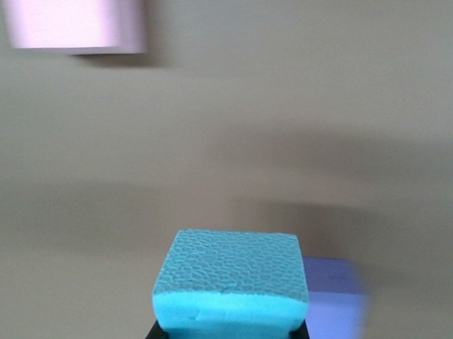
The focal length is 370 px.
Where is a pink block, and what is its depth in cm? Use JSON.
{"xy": [72, 10], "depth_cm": 23.0}
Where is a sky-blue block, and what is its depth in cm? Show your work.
Pixel: (232, 292)
Opposite edges: (160, 324), (299, 324)
Span in pixels = 299 - 160 = 139 px
True span ~ 5.3 cm
Distance from the camera = focal length * true span / span in pixels = 370 * 5.3 / 139 = 14.1 cm
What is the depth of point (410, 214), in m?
0.34
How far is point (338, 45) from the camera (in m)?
0.29
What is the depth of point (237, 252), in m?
0.16
